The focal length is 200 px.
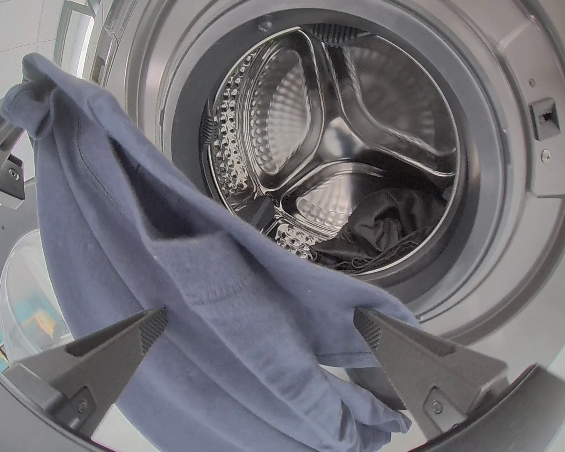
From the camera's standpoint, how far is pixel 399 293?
0.640ft

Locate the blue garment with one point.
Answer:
(209, 297)

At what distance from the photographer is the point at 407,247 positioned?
23.3 cm

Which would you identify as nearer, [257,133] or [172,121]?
[172,121]

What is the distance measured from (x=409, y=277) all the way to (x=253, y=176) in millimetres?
437

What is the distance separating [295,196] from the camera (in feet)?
1.674

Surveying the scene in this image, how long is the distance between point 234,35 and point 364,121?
0.301m

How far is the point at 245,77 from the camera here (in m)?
0.369

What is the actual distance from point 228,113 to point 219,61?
0.293 meters

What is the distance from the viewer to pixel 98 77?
0.541 feet

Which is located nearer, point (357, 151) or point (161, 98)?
point (161, 98)

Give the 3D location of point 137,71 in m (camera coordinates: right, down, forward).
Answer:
(-0.156, -0.172, 0.146)

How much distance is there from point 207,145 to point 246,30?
0.534ft

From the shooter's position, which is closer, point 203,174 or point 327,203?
point 203,174

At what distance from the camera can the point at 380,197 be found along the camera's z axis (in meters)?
0.267

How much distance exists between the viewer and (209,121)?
214 mm

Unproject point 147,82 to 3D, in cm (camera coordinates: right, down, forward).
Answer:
(-14.4, -15.6, 15.4)

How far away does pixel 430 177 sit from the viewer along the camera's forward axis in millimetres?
339
